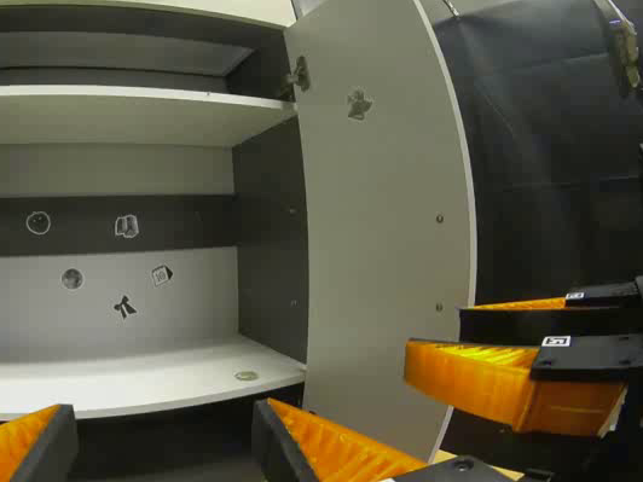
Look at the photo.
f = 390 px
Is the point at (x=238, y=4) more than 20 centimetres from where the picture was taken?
yes

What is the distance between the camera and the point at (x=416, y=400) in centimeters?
Roughly 39.7 centimetres from the viewpoint.

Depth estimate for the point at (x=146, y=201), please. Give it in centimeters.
It's roughly 65.7 centimetres from the lens.

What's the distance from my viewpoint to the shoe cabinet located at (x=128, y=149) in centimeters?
63.8 centimetres, roughly.

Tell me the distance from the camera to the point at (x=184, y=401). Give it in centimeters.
The point at (x=184, y=401) sits about 42.3 centimetres away.

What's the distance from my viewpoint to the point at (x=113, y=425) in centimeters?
I'd say 57.4 centimetres.

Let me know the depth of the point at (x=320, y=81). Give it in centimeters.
It's roughly 52.2 centimetres from the lens.

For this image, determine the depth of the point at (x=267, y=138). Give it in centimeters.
Estimated at 67.2 centimetres.

